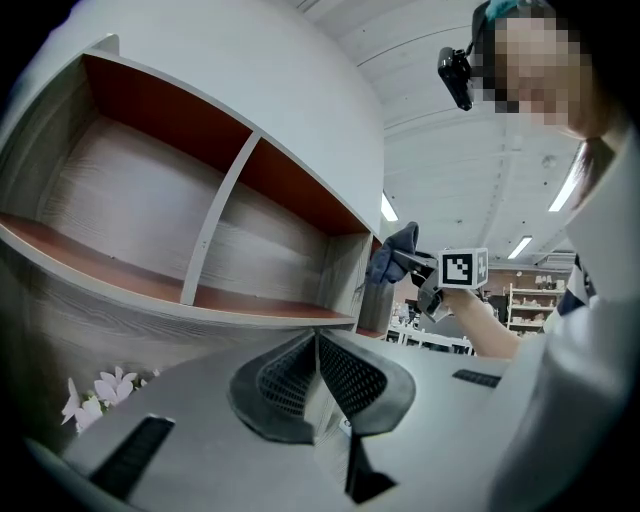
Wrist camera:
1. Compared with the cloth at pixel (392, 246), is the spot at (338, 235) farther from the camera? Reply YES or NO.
YES
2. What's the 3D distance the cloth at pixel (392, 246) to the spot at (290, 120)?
0.427 metres
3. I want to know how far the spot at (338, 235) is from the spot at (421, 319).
2.315 metres
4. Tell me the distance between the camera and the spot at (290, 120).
0.322 metres
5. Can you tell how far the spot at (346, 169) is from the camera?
0.502 metres
